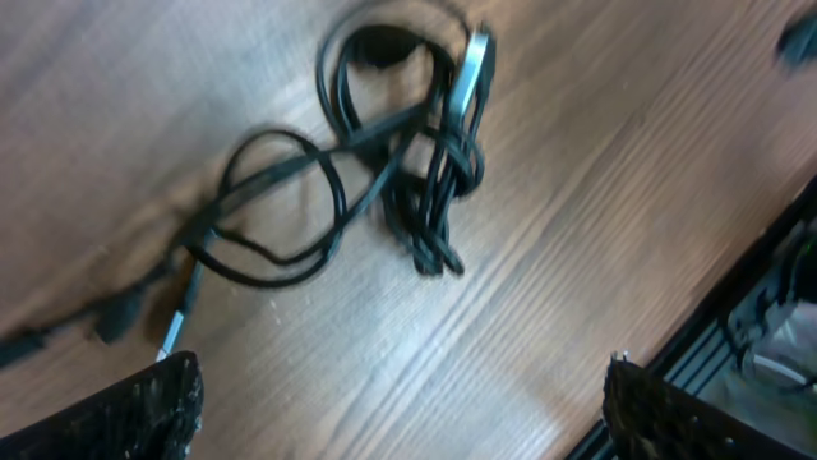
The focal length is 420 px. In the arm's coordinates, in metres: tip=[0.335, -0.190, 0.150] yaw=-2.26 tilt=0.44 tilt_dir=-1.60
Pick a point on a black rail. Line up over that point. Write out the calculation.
Black rail: at (719, 302)
Where the gripper would land: (311, 238)
Offset right in the picture ~ 0.364 m
Offset up in the picture ~ -0.081 m
Picture right, in the arm's axes = (cos(yaw), sin(yaw)) = (cos(-2.26), sin(-2.26)) = (-0.636, -0.772)
Picture up, in the arm's axes = (-sin(yaw), cos(yaw)) = (0.772, -0.636)
Move = offset right * picture right + offset up * picture up = 0.364 * (-0.636, -0.772) + (-0.081) * (0.772, -0.636) = (-0.294, -0.229) m
Target = tip + move = (0.335, -0.190) + (-0.294, -0.229) = (0.041, -0.419) m
Length of the move = sqrt((-0.294)**2 + (-0.229)**2) = 0.373 m
Lined up before moving (within 0.02 m)? 0.373 >= 0.02, so no
